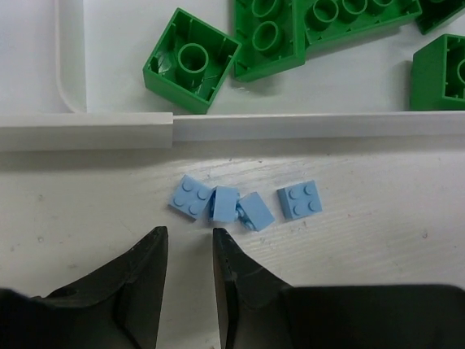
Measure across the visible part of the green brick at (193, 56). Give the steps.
Actual span ≈ 3.5 cm
Edges: (169, 99), (211, 26)
Span in pixels = √((211 − 169)² + (99 − 26)²) = 84 px
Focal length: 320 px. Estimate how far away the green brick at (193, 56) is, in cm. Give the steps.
Depth = focal length × actual span / span in pixels = 320 × 3.5 / 84 = 13.3 cm
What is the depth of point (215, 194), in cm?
15.0
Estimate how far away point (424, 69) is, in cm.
15.7
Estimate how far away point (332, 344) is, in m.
0.031
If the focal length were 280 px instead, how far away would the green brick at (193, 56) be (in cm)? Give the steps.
Depth = focal length × actual span / span in pixels = 280 × 3.5 / 84 = 11.7 cm
